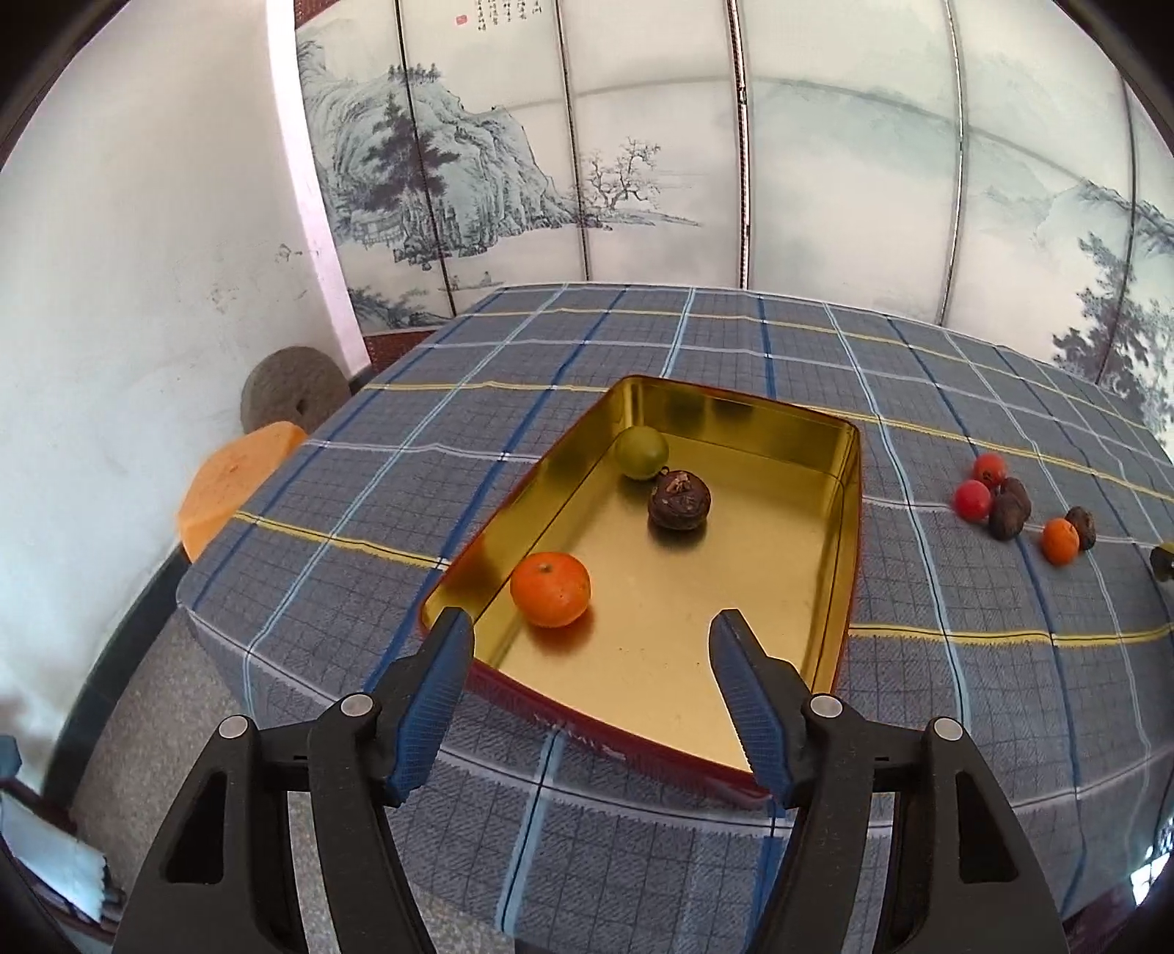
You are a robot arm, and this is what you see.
Sorting items by how far they are from the camera, closest first, does the green fruit at (640, 453) come after the round grey stone? Answer: no
If you cut the picture in two and binned the half with the round grey stone, which half, right or left, did you bin? Answer: left
Suppose both were swapped for identical balls at the same spots. Which ball would appear larger, the green fruit at (640, 453) or the round grey stone? Answer: the green fruit
If the aim is to nudge the dark brown fruit at (679, 501) so it ends up further from the round grey stone, should the gripper contact the dark brown fruit at (679, 501) on its right or left side from the camera's perspective? Answer: left
